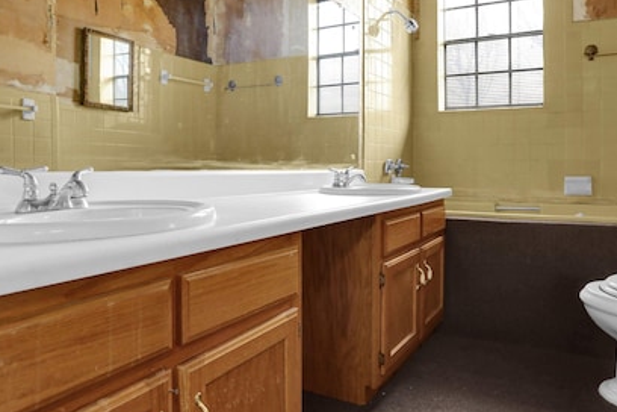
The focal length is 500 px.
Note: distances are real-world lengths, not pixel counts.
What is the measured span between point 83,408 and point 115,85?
94 cm

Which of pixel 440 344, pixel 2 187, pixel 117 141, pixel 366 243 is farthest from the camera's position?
pixel 440 344

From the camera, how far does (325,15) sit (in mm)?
2476

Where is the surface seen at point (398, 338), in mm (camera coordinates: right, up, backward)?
(358, -517, -2018)

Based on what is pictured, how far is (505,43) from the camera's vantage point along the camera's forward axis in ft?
11.1

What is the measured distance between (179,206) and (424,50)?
287 centimetres

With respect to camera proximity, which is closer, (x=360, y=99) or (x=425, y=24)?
(x=360, y=99)

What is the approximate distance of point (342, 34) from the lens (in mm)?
2634

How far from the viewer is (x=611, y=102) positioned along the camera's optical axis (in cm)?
302

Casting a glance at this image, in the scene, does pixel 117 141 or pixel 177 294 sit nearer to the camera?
pixel 177 294

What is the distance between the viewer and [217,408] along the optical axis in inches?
41.7

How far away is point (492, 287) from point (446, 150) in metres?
1.32

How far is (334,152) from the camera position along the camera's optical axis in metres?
2.61

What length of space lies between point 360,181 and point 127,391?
6.31 feet

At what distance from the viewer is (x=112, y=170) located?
1.44m

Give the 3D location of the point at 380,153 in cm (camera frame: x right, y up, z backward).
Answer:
(45, 33, -314)

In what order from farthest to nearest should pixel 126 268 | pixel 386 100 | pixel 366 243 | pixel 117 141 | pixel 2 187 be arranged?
pixel 386 100 → pixel 366 243 → pixel 117 141 → pixel 2 187 → pixel 126 268

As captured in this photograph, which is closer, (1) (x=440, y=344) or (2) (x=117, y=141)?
(2) (x=117, y=141)

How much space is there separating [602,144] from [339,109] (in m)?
1.76

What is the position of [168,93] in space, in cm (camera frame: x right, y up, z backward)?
(-45, 37, -164)

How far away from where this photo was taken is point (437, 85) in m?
3.54

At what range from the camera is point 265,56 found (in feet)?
6.72

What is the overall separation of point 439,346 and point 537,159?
156 cm
